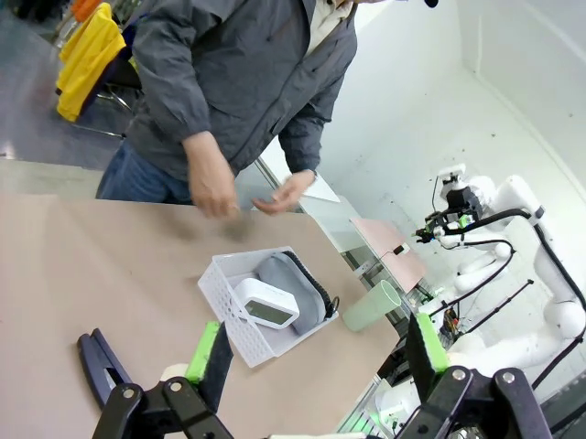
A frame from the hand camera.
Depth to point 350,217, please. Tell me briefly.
Around 2.27 metres.
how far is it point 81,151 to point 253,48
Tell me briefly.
Looks like 2.16 metres.
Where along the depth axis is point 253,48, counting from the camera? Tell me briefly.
Close to 0.59 metres.
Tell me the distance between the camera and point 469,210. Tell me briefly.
Looks like 0.79 metres.
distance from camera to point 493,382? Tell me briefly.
About 0.09 metres from the camera.
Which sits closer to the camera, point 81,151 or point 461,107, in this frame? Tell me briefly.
Going with point 81,151.
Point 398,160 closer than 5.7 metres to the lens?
Yes
